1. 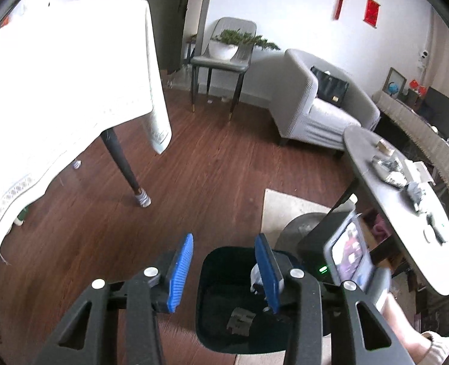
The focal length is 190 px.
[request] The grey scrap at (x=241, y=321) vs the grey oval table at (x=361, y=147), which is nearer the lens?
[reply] The grey oval table
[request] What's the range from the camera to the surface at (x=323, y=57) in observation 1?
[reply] ~1.175 m
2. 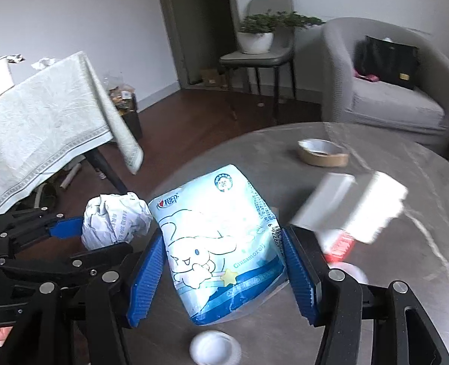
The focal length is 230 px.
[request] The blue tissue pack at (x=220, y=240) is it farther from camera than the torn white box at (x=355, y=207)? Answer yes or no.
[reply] No
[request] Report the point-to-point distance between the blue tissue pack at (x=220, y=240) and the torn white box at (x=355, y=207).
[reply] ~0.107 m
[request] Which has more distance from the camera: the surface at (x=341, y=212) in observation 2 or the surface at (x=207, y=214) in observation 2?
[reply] The surface at (x=341, y=212) in observation 2
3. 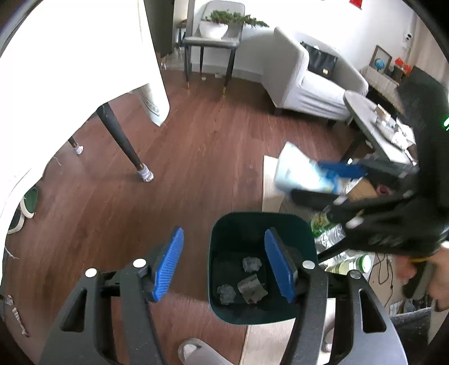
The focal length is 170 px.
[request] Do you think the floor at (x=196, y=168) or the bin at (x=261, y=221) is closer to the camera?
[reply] The bin
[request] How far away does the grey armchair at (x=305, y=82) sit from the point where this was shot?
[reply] ~0.819 m
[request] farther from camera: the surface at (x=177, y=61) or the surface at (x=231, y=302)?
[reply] The surface at (x=177, y=61)
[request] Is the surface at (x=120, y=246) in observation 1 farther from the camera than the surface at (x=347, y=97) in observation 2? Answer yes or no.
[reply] No
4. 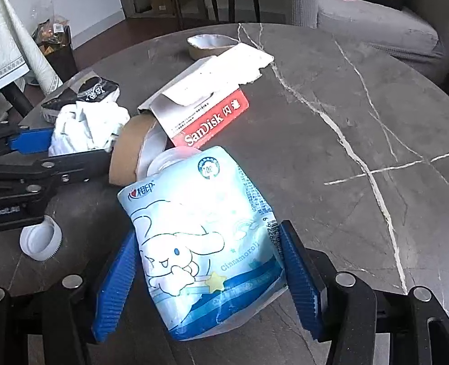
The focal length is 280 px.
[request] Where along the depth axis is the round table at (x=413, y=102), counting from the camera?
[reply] ~0.210 m
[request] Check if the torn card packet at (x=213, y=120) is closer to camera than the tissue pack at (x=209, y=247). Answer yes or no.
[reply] No
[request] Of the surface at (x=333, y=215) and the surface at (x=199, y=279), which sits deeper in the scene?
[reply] The surface at (x=333, y=215)
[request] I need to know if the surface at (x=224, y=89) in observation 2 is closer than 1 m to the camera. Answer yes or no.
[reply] No
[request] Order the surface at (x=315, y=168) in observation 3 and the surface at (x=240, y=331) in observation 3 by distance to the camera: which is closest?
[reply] The surface at (x=315, y=168) in observation 3
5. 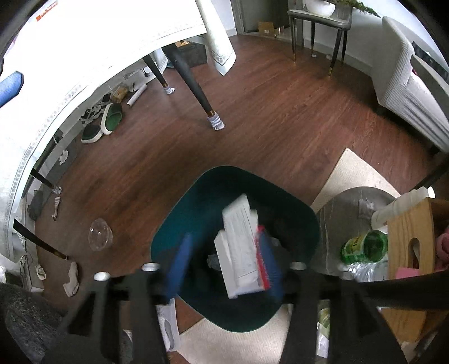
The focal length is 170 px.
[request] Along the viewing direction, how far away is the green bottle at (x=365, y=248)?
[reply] ~0.224 m
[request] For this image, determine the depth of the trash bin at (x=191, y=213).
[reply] ~0.325 m
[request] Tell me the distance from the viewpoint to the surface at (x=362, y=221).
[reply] ~0.334 m
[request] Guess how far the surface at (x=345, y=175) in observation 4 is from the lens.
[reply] ~0.170 m
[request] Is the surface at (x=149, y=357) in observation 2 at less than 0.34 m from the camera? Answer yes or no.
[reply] Yes
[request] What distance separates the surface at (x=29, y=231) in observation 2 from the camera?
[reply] ~0.147 m
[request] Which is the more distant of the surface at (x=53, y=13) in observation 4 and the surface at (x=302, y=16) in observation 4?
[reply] The surface at (x=53, y=13) in observation 4
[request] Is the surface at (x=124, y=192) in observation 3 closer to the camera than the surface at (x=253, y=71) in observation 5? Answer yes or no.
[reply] Yes
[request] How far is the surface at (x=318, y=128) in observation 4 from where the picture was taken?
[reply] ~0.200 m
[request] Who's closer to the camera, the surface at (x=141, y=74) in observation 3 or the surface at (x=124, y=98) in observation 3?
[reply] The surface at (x=141, y=74) in observation 3
